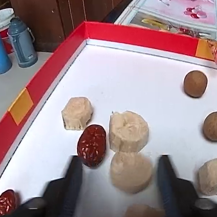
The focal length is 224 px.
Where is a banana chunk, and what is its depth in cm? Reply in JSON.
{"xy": [131, 172], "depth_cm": 13.1}
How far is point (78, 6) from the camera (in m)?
1.379
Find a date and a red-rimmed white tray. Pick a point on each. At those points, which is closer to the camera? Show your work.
Date: at (92, 145), depth ≈ 14.1 cm
Red-rimmed white tray: at (48, 88), depth ≈ 18.9 cm
Depths: 14.1 < 18.9
Closer to the camera: date
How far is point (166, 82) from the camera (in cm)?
20.3
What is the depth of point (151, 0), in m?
0.352
